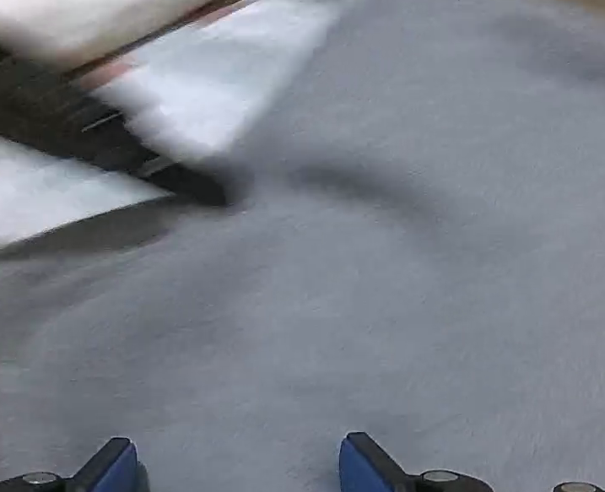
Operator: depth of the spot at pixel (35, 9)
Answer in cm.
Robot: Measured from the camera, the spot at pixel (35, 9) is 40.3 centimetres away.
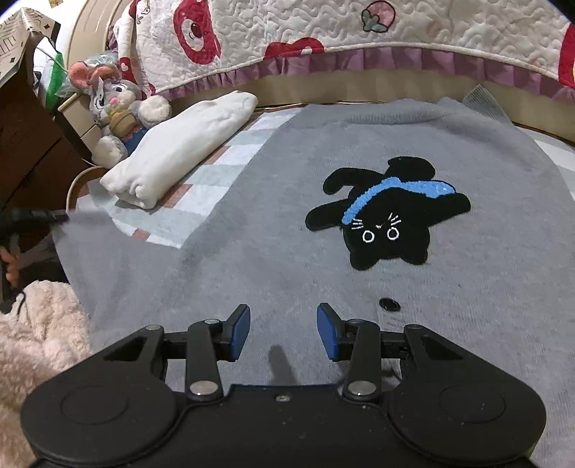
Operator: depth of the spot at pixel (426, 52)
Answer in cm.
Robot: Measured from the camera, the spot at pixel (426, 52) is 32.7 centimetres away.
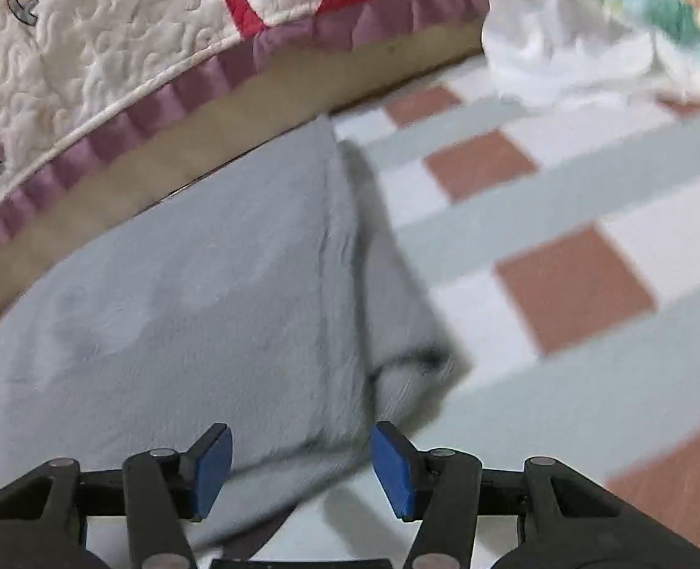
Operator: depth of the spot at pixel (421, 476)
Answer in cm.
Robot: Measured from the camera, the spot at pixel (421, 476) is 9.4 centimetres away.
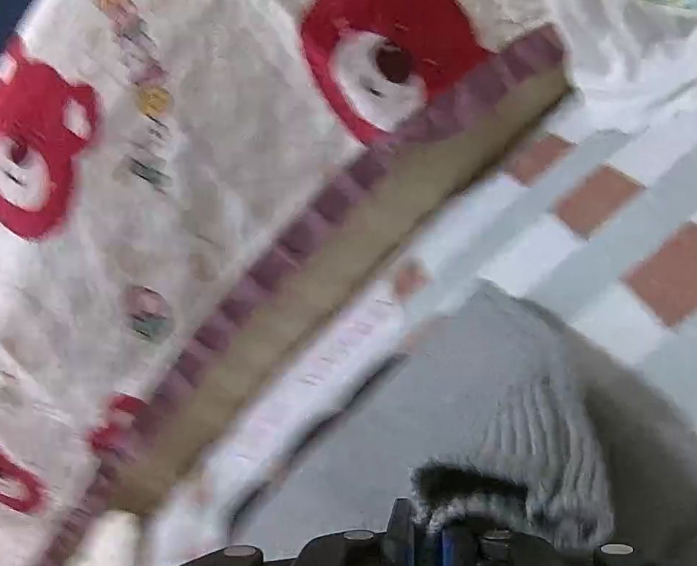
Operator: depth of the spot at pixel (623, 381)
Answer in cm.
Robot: Measured from the camera, the spot at pixel (623, 381) is 28.5 centimetres away.
